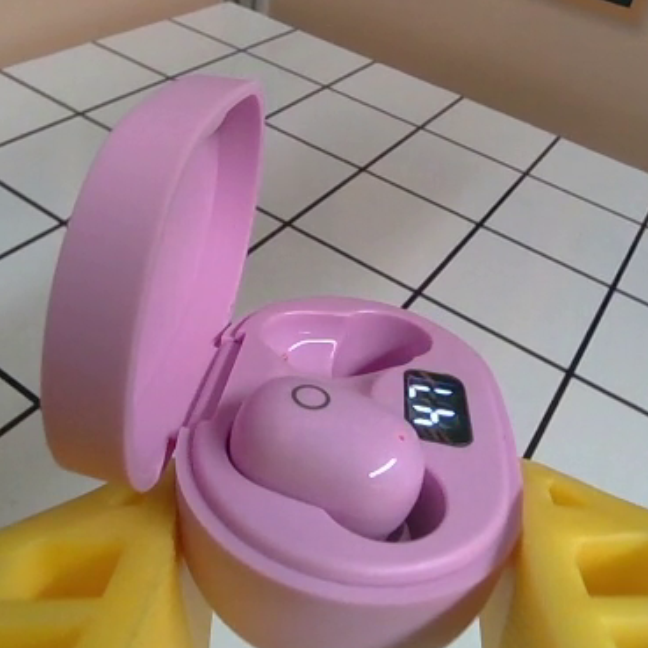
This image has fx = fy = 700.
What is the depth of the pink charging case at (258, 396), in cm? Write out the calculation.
Real span ≈ 5.5 cm
Edge pixels: (85, 186), (455, 634)
Apparent span = √((455 − 85)² + (634 − 186)²) = 581 px
Distance from the camera = focal length × real span ÷ apparent span = 700 × 5.5 ÷ 581 = 6.6 cm
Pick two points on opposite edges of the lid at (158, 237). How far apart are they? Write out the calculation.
Real span ≈ 4.2 cm
Edge pixels: (91, 474), (205, 76)
Apparent span = √((205 − 91)² + (474 − 76)²) = 414 px
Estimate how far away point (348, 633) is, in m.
0.06
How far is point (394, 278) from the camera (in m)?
0.44
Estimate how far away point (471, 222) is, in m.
0.50
